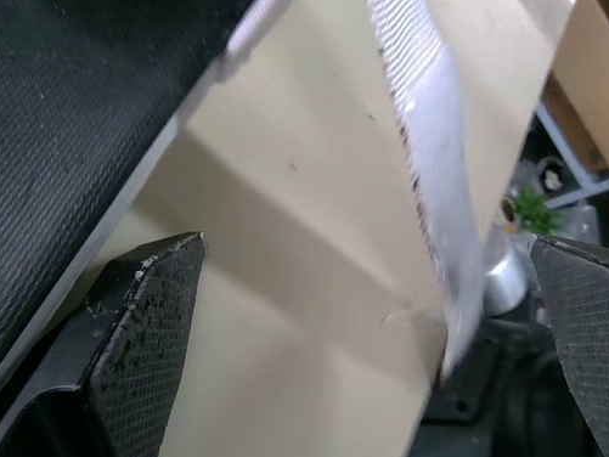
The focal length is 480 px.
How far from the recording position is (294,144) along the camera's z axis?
13.2cm

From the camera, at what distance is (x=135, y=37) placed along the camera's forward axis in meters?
0.079

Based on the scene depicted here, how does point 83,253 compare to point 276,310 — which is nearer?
point 83,253

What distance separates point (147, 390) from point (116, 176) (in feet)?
0.108

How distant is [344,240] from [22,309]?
0.084 m

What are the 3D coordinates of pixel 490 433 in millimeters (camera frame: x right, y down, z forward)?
(102, 112, 259)

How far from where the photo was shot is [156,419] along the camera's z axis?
75 mm

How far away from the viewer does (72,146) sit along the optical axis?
2.86 inches

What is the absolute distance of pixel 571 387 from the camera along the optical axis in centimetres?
8.5

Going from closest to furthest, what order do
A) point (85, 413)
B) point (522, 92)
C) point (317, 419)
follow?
point (85, 413) → point (317, 419) → point (522, 92)

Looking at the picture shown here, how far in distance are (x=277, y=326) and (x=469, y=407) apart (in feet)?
0.666

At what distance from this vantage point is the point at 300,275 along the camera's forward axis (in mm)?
123

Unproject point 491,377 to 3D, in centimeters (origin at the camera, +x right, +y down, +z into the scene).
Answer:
(11.1, 8.8, 27.9)

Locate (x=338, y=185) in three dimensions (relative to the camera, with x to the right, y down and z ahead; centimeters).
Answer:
(1.0, -1.2, 13.8)

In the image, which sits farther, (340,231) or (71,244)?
(340,231)

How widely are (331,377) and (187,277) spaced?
52mm

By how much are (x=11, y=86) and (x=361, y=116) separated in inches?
4.00

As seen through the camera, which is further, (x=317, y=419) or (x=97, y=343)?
(x=317, y=419)

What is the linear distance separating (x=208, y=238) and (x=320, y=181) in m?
0.040

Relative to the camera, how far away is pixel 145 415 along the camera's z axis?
71 mm

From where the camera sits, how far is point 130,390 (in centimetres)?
6.6

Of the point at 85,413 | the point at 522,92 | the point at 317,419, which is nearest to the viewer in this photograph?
the point at 85,413

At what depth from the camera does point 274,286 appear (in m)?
0.117
